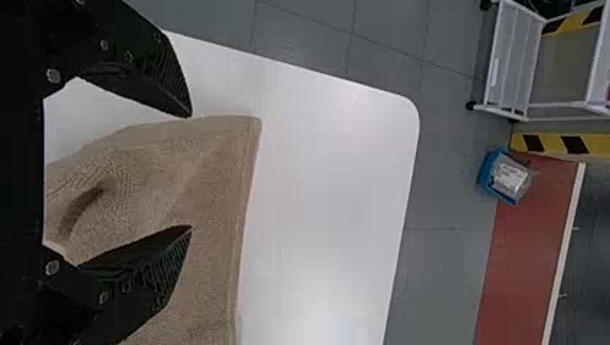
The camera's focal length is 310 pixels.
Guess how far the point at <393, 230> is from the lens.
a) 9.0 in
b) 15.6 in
b
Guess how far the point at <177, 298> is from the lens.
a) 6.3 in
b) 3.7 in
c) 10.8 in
c
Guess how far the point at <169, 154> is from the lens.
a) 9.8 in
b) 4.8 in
a
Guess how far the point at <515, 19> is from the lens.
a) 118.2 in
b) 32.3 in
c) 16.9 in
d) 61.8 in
d
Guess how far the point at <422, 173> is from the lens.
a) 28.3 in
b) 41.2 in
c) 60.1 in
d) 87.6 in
c
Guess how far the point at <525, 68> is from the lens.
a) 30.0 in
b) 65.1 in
b
